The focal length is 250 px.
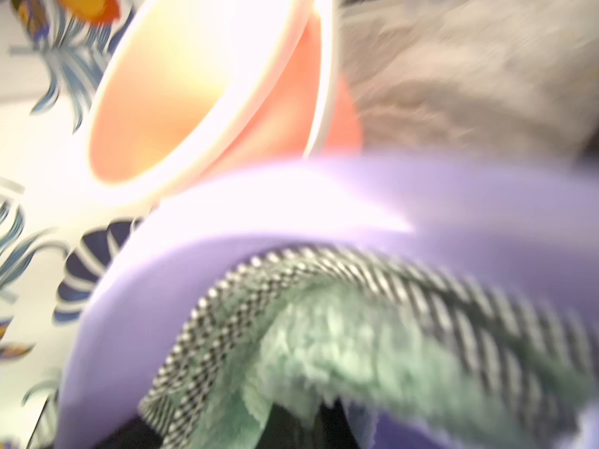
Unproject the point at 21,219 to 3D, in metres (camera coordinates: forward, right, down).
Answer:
(0.408, -0.430, -0.007)

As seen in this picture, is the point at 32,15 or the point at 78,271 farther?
the point at 78,271

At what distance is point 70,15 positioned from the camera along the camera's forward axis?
0.410 metres

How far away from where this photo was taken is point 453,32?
26.4 cm

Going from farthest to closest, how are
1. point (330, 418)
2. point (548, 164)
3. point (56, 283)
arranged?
point (56, 283) > point (548, 164) > point (330, 418)

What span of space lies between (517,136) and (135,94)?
0.348 m

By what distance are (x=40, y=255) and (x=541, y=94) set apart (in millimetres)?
688

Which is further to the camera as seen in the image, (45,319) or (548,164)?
(45,319)

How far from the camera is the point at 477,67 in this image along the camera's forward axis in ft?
0.784

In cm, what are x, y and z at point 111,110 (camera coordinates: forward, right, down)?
(22.7, -16.5, -9.4)

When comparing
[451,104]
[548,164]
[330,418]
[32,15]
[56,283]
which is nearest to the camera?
[330,418]

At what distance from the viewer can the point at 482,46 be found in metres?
0.243

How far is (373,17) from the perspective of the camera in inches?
13.12

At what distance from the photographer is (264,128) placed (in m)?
0.136

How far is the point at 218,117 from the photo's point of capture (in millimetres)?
117

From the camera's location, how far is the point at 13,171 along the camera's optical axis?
393 millimetres

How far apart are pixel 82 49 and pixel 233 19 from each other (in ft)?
1.191

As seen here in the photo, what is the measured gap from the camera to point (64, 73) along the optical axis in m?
0.417

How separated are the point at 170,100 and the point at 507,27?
344 millimetres

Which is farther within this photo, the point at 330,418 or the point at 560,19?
the point at 560,19

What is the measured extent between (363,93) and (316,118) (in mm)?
210

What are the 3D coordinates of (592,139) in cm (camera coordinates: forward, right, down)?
(18.9, 23.4, -6.3)

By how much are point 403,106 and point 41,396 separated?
72.9 centimetres
